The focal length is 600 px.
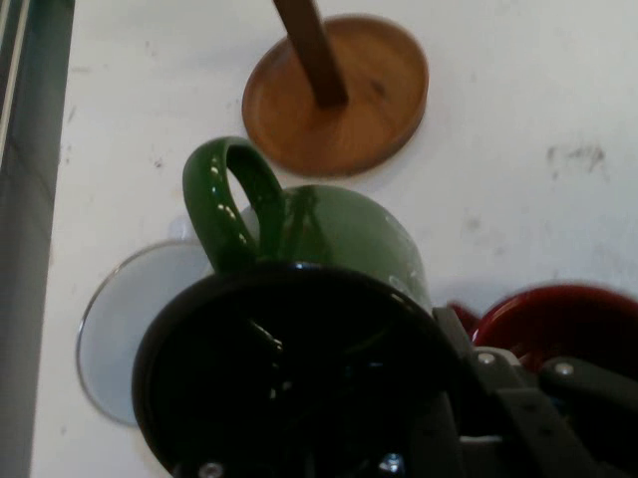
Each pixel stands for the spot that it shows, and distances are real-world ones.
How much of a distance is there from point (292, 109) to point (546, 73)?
18.8 cm

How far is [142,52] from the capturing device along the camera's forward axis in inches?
23.21

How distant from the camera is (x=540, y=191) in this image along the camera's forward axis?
0.396 meters

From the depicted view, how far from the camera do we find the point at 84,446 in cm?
41.9

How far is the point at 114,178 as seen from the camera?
0.524 meters

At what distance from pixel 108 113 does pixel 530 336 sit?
43.1 centimetres

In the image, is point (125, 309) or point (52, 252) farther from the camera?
point (52, 252)

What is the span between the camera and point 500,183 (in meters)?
0.408

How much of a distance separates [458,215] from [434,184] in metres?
0.030

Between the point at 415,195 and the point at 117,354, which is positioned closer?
the point at 117,354

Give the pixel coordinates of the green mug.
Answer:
[339, 239]

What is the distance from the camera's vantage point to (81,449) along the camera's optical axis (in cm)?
41.8

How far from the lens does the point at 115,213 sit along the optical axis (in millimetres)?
507

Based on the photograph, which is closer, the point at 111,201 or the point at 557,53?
the point at 557,53

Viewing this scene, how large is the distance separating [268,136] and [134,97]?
0.570ft

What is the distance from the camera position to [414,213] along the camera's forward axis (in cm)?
41.9

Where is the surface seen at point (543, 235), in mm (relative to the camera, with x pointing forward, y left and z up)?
(383, -141, 2)

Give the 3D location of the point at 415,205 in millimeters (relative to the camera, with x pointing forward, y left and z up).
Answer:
(421, -67, 23)
